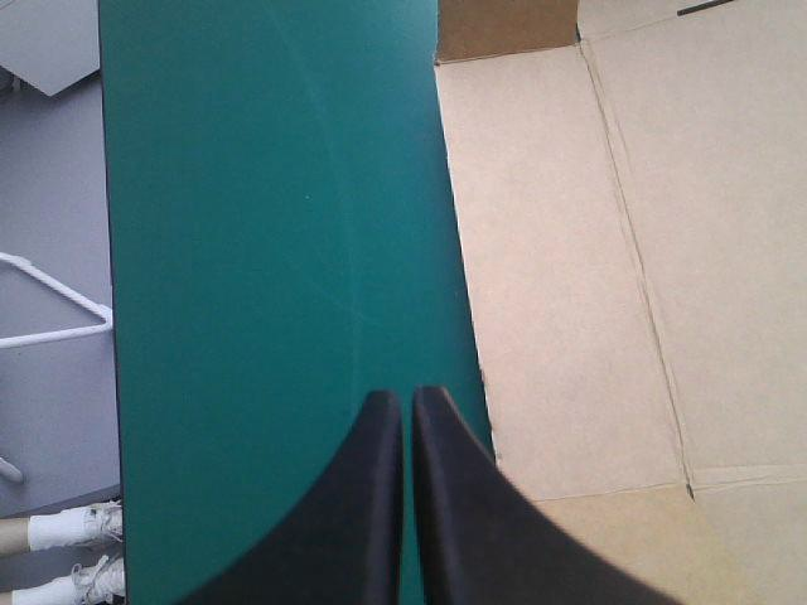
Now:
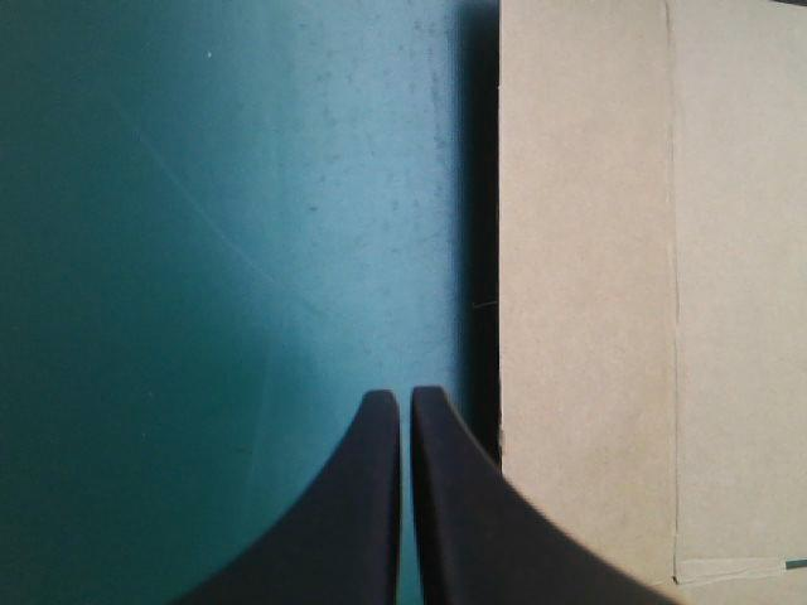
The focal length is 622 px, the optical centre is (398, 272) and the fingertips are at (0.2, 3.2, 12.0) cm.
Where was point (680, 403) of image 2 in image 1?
[658, 336]
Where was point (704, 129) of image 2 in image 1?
[637, 130]
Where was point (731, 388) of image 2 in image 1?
[711, 318]
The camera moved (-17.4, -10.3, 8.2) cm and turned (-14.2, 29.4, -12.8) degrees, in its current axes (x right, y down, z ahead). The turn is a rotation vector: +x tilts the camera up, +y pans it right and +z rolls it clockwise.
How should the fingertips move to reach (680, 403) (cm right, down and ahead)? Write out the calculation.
In image 1: (658, 336)
Lens distortion: small
With the camera's turn undone = (658, 336) rotated by (14.2, -29.4, 12.8) degrees = (324, 197)
Parallax in x = 324 − 680 = -356 px
Pixels from centre = 324 − 398 = -74 px
Depth = (focal length × move right − pixels from centre × move ahead) ÷ parallax = (622 × (-17.4) − (-74) × 8.2) ÷ (-356) = (-10822.8 − (-606.8)) ÷ (-356) = -10216 ÷ (-356) = 28.7 cm
Right of the camera = (x − centre x) × depth ÷ focal length = (680 − 398) × 28.7 ÷ 622 = 13.0 cm
Down from the camera = (y − centre y) × depth ÷ focal length = (403 − 272) × 28.7 ÷ 622 = 6.0 cm
Offset = (right, down, depth) − fingertips = (13.0, 6.0, 28.7) − (0.2, 3.2, 12.0) = (12.8, 2.8, 16.7) cm
Between the fingers? no
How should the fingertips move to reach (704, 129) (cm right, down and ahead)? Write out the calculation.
In image 1: (637, 130)
Lens distortion: small
With the camera's turn undone = (637, 130) rotated by (14.2, -29.4, 12.8) degrees = (356, -7)
Parallax in x = 356 − 704 = -348 px
Pixels from centre = 356 − 398 = -42 px
Depth = (focal length × move right − pixels from centre × move ahead) ÷ parallax = (622 × (-17.4) − (-42) × 8.2) ÷ (-348) = (-10822.8 − (-344.4)) ÷ (-348) = -10478.4 ÷ (-348) = 30.1 cm
Right of the camera ≈ 14.7 cm
Down from the camera ≈ -6.9 cm
Offset = (right, down, depth) − fingertips = (14.7, -6.9, 30.1) − (0.2, 3.2, 12.0) = (14.5, -10.1, 18.1) cm
Between the fingers? no
